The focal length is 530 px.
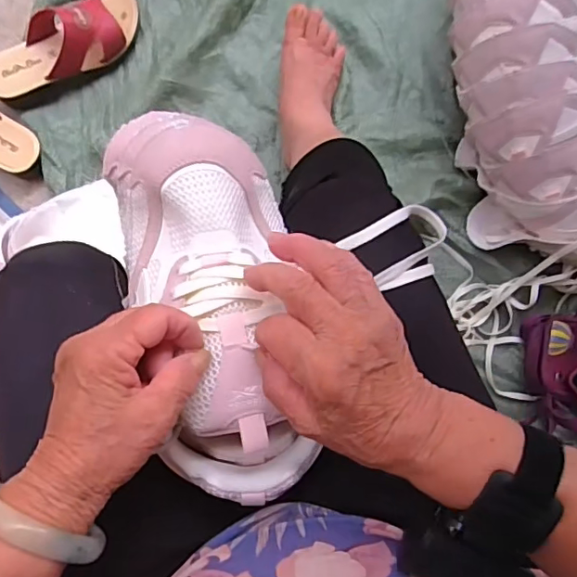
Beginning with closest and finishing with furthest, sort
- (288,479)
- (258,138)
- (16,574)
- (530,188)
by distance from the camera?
(16,574) < (288,479) < (530,188) < (258,138)

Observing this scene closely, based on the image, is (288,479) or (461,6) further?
(461,6)

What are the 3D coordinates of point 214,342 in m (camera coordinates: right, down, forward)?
(-0.045, 0.034, 0.317)

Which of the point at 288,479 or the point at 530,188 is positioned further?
the point at 530,188

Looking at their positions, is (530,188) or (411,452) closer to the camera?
(411,452)

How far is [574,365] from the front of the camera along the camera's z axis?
0.714 m

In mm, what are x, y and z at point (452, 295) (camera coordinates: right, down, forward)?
(229, 13, 757)

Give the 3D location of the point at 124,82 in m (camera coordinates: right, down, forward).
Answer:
(-0.227, -0.280, 0.770)

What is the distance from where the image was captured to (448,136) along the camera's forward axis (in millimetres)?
783

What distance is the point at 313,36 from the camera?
2.416 feet

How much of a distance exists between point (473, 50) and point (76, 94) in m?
0.525

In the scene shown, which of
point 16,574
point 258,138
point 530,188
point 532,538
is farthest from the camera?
point 258,138

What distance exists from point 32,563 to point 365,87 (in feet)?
2.382

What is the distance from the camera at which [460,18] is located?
28.02 inches

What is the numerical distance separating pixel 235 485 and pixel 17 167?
23.05 inches

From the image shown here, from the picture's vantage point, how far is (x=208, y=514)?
0.345 m

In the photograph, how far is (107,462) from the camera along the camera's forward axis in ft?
0.797

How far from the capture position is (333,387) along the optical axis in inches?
10.15

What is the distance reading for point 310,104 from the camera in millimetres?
695

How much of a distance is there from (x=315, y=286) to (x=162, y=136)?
15.3 centimetres

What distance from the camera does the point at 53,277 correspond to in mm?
355

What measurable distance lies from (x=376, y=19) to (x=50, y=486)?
0.770m
